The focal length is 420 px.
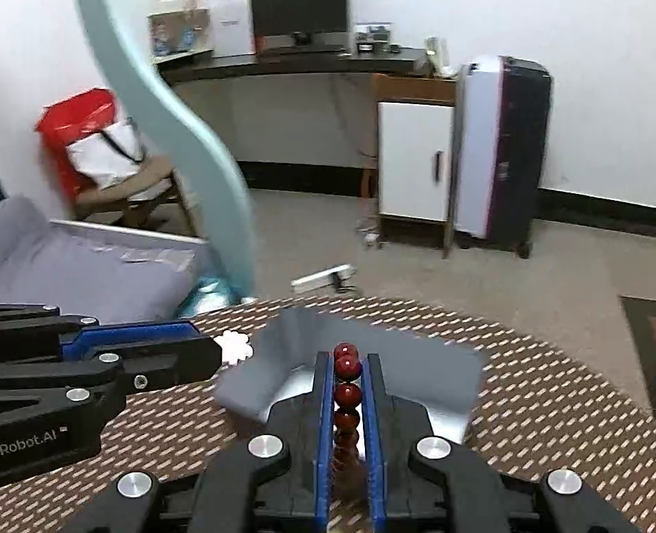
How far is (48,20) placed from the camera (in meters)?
1.25

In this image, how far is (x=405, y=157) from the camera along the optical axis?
59.47 inches

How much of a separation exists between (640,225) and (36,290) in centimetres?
253.8

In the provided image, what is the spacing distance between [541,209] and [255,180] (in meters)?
1.62

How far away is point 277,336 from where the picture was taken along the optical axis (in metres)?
0.29

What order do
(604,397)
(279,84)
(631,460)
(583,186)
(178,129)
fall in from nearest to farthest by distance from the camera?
(631,460) < (604,397) < (178,129) < (583,186) < (279,84)

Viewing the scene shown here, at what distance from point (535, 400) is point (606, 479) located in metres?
0.09

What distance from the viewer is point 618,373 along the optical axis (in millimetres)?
1086

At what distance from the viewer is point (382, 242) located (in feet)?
5.96

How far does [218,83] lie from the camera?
2172 millimetres

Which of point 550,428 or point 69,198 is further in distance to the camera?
point 69,198

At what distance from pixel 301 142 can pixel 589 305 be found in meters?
1.68

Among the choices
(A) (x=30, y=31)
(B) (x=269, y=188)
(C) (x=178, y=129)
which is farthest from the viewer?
(B) (x=269, y=188)

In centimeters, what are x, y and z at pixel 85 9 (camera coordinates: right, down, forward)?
(-49.4, -51.2, 63.3)

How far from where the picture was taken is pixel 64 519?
21.1 cm

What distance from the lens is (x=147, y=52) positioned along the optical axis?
5.422 ft

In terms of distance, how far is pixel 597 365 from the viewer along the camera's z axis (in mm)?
1128

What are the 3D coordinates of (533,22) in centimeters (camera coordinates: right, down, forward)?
(93.3, -111.9, 154.6)

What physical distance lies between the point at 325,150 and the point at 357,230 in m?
0.61

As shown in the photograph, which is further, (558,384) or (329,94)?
(329,94)

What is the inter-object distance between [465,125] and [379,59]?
40.5 cm

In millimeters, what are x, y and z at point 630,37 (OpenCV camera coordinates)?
(1398, -1072, 1386)

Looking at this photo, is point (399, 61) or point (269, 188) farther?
point (269, 188)
